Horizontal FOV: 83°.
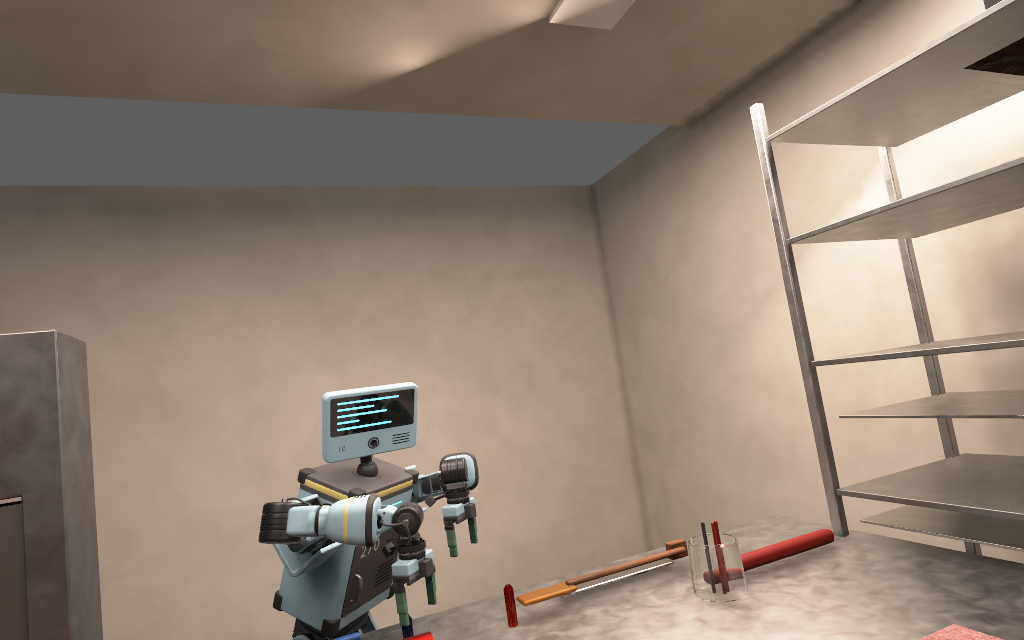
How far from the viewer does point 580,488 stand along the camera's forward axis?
4.15m

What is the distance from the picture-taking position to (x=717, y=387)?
3453 mm

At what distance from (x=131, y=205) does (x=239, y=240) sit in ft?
1.99

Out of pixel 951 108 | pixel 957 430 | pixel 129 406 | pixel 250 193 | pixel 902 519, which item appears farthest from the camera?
pixel 250 193

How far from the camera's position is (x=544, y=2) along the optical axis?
2.16 meters

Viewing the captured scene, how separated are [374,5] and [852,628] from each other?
7.530 feet

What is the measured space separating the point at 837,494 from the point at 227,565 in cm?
314.5

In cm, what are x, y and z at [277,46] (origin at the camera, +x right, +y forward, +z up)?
(-89.3, 219.4, 104.2)

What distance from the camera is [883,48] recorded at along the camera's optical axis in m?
2.37

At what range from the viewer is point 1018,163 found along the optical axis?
1.28m

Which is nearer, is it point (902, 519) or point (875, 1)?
point (902, 519)

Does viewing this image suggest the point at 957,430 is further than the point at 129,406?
No

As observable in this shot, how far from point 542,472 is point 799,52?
2.93 meters

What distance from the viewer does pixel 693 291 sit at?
11.726ft

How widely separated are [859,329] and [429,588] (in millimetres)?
2198

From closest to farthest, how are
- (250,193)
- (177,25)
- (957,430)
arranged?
(177,25), (957,430), (250,193)

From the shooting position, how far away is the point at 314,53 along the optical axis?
2.27 m

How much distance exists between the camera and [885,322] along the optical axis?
2466 millimetres

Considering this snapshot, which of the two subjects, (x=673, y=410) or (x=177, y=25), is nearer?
(x=177, y=25)

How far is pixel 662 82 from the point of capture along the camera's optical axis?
9.522ft

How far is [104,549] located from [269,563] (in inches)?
33.01

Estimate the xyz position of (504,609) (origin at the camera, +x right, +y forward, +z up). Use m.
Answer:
(-0.021, 1.590, -0.799)

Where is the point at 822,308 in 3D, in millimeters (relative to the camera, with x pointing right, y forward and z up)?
(1479, 2743, 55)
